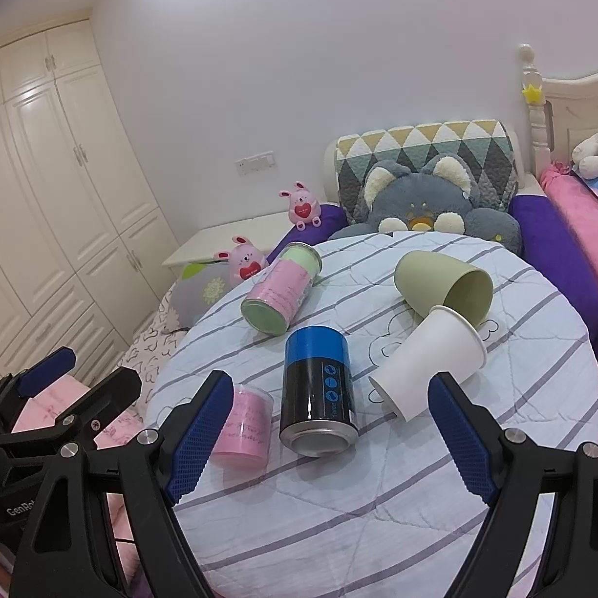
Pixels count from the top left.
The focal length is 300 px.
As a shutter curtain closes across the frame starting from the right, which is hidden last, the grey plush cat or the pink-and-green canister?
(a) the pink-and-green canister
(b) the grey plush cat
a
If y counts upward from the bottom of the image, does min(y of the grey plush cat, y of the white paper cup @ (x=427, y=368)) equal the y of the grey plush cat?
(a) yes
(b) no
b
If the green cup @ (x=442, y=283) were shoved to the left across the picture, would it head toward the edge or the middle?
(a) the middle
(b) the edge
a
With +z pointing forward from the camera, does the grey plush cat have the lesser z coordinate compared with the white paper cup @ (x=427, y=368)?
(a) no
(b) yes
a
Suppose a bug flipped the camera feed horizontally. Would the white paper cup @ (x=427, y=368) then show up to the left or right of the pink cup @ (x=245, y=425)?
(a) right
(b) left
b
To shift a digital zoom from framing the pink-and-green canister to framing the white paper cup @ (x=427, y=368), which horizontal direction must the view pan in the image, right or left?
(a) left
(b) right
b
